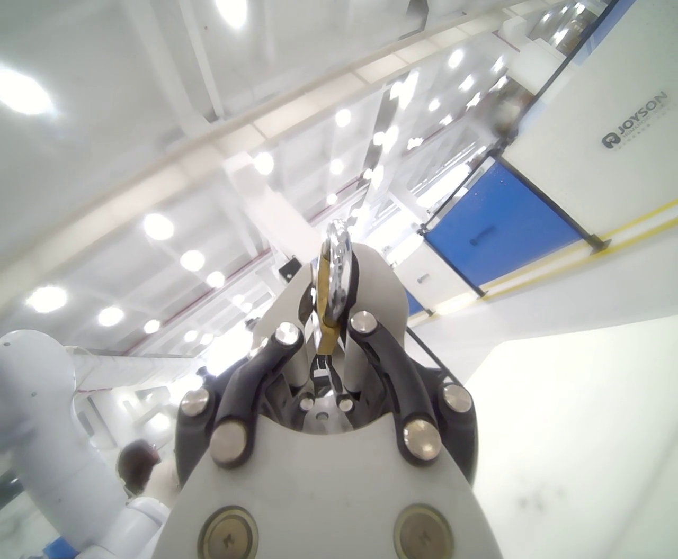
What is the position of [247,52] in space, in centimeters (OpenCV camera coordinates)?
(-89.8, -231.9, 258.1)

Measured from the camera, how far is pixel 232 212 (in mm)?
3893

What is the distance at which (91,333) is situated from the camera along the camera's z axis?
3.624 meters

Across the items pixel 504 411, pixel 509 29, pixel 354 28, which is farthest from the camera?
pixel 509 29

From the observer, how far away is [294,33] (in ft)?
8.981

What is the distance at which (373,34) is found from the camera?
11.236ft

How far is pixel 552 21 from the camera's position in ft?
13.893

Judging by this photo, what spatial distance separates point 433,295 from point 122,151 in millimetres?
4236

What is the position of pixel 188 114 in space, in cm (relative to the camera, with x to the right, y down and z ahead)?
(-151.3, -165.3, 260.2)

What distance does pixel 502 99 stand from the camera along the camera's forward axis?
4.976m

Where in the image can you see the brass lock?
(326, 336)

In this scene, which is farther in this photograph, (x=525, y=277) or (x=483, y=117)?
(x=483, y=117)

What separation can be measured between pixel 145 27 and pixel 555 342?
313.1 centimetres

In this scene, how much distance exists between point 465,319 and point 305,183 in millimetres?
3330

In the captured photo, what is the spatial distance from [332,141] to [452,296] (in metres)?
3.046

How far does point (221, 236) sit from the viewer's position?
164.04 inches

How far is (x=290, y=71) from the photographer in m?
3.065

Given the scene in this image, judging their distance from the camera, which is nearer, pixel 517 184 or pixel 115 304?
pixel 517 184
